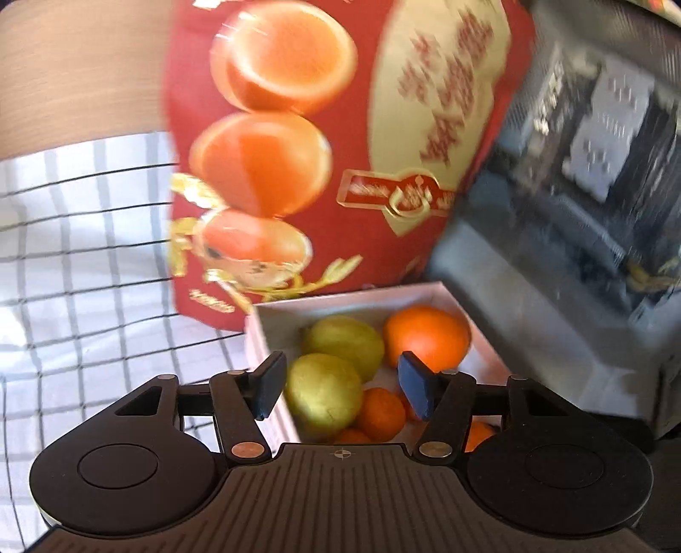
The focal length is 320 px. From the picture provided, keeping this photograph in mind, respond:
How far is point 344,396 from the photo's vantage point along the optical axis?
0.646 feet

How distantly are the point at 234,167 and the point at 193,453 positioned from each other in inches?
6.66

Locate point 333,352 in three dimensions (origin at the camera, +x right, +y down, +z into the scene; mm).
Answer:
(-5, 54, 241)

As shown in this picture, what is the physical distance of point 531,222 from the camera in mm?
311

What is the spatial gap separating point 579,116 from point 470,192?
176 millimetres

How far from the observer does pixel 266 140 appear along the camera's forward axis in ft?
0.566

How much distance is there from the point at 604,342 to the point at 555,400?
0.243 meters

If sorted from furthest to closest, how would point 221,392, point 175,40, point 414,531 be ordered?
point 175,40, point 221,392, point 414,531

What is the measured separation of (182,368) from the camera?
242mm

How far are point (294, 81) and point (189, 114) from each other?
6.5 centimetres

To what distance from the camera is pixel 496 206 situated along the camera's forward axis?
0.348 m

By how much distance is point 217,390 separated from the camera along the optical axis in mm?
86

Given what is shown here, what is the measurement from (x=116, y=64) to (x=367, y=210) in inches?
9.06

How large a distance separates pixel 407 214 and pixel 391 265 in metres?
0.052

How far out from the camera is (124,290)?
0.769 feet

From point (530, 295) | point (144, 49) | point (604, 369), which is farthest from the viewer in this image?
point (530, 295)

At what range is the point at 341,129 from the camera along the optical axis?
17.9 cm

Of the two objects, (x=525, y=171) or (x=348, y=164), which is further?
(x=525, y=171)

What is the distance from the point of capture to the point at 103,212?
22.2 cm

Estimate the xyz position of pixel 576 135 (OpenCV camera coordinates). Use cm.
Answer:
(20.1, -12.4, 19.5)

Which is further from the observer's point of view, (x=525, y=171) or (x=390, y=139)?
(x=525, y=171)

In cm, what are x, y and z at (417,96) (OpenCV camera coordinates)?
(5.0, -12.1, 17.9)

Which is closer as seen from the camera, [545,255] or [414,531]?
[414,531]
